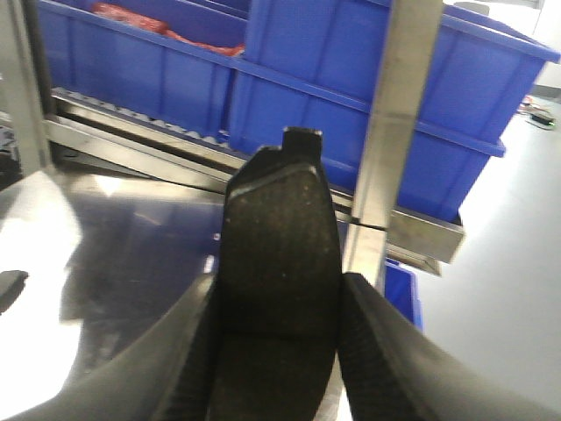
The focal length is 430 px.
1. Estimate the camera's range to the spot at (308, 325). Tell me briefly.
Approximately 0.118 m.
2. Identify the one closer to the camera: the spot at (44, 305) or the spot at (497, 248). Answer in a sentence.
It looks like the spot at (44, 305) is nearer.
3. How far into the scene is the spot at (469, 304), counting from the camera? Tell me briefly.
Roughly 1.811 m from the viewpoint.
4. Using depth, how far is the spot at (497, 248) from the spot at (217, 294)? Answer in a sentence.
It comes to 2.359 m.
5. Depth-wise, the spot at (189, 195) or the spot at (217, 294): which comes first? Answer in a sentence.
That would be the spot at (217, 294).
